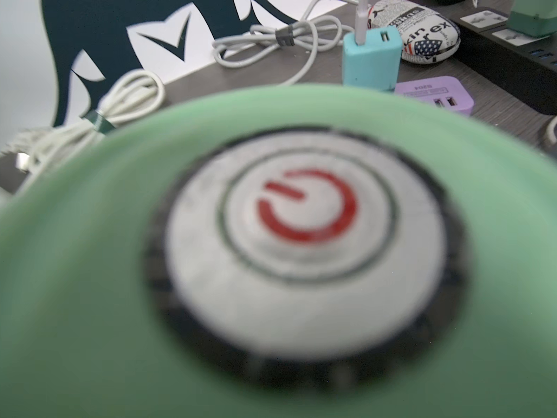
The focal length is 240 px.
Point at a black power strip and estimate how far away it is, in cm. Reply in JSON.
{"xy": [531, 66], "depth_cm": 20.1}
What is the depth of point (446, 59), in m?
0.277
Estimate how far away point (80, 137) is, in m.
0.279
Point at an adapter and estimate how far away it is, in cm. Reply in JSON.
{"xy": [371, 60], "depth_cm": 17.1}
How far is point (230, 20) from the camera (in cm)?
41.6
